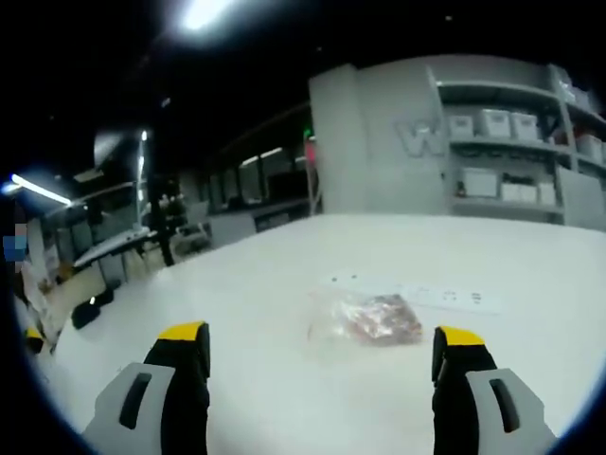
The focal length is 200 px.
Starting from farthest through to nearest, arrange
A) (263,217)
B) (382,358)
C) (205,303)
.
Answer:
(263,217) > (205,303) > (382,358)

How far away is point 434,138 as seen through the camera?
5.810 feet

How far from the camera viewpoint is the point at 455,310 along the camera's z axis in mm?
200

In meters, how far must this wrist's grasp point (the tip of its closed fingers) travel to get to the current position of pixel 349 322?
0.12

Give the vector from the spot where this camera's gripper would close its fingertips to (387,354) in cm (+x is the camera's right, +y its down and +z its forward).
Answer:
(6.3, 6.6, 4.2)

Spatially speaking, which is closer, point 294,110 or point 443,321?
point 443,321

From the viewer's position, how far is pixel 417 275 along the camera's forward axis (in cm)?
30.8

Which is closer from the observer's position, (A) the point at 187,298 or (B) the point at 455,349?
(B) the point at 455,349

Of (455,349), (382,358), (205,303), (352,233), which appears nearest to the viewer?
(455,349)

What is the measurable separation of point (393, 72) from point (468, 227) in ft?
8.86

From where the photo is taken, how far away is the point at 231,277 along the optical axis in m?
0.41

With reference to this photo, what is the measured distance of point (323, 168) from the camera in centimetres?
270.3

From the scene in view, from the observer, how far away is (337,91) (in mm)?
2276

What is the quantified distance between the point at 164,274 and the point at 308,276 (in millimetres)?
439

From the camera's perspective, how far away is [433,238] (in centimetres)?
46.1

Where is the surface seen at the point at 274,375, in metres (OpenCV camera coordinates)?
(-0.041, 0.139, 0.161)

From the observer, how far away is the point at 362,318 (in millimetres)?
236

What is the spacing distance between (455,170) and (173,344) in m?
2.38

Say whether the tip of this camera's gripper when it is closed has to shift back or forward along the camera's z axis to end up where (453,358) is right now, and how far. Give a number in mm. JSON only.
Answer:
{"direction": "back", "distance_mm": 69}

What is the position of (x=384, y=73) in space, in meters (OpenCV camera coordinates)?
(0.967, -2.245, 1.986)

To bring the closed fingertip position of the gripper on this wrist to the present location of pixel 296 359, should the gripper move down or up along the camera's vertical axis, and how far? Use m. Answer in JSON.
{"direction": "down", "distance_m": 0.075}

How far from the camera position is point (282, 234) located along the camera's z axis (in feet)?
2.37

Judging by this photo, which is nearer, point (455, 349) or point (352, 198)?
point (455, 349)

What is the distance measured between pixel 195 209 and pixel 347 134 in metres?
2.73

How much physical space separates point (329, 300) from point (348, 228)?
0.42 metres

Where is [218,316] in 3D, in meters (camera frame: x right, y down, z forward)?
(-0.151, 0.126, 0.269)

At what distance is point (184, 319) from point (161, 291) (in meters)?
0.18
